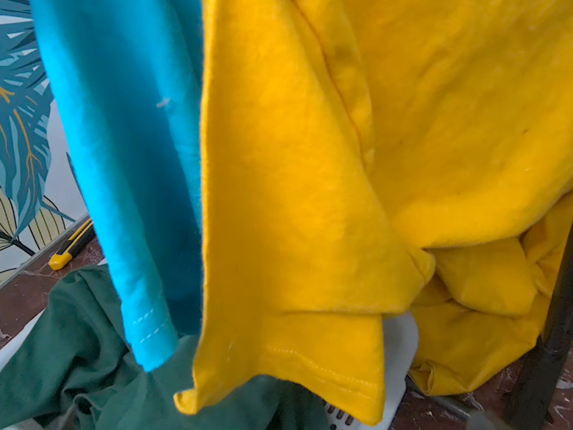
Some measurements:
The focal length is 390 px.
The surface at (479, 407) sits 36.4 cm from the camera.
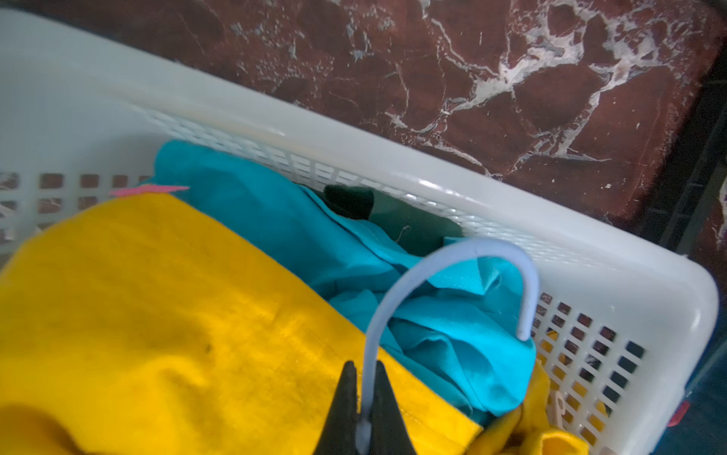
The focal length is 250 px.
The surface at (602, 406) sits 15.8 cm from the camera.
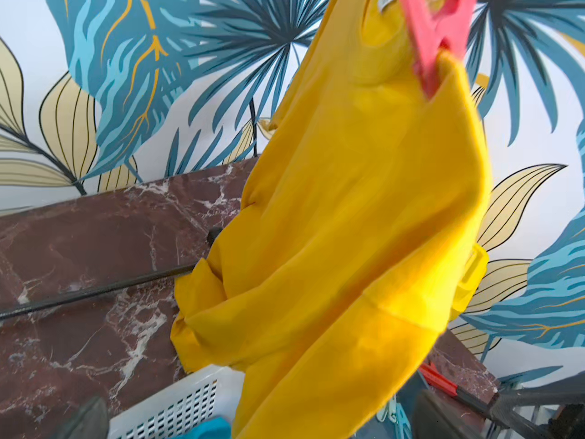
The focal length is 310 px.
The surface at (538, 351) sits 62.0 cm from the camera.
